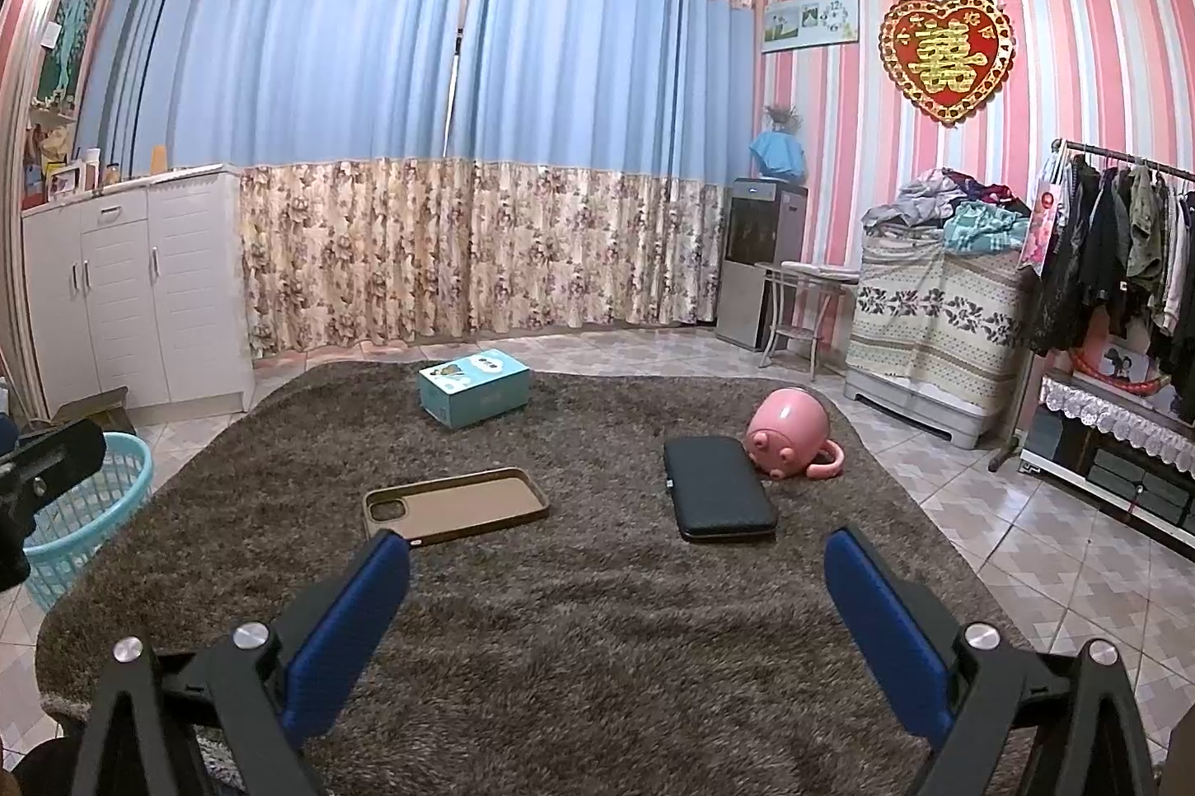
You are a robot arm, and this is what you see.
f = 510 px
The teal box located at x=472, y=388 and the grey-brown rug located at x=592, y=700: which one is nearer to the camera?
the grey-brown rug

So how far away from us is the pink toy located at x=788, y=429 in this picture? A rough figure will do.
47 cm

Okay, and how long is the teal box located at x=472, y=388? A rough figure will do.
13 cm

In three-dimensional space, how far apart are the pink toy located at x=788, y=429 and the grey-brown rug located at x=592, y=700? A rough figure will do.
32 cm

